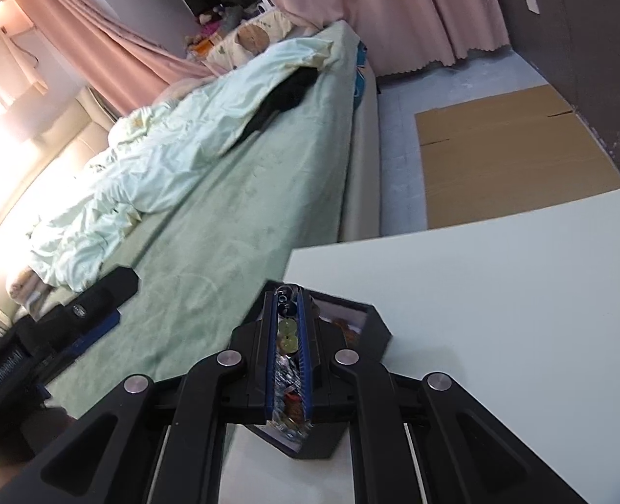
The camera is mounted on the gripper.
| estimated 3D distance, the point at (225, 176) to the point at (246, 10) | 2.17 m. |
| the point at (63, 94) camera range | 1.55 m. |
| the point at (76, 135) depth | 1.68 m. |
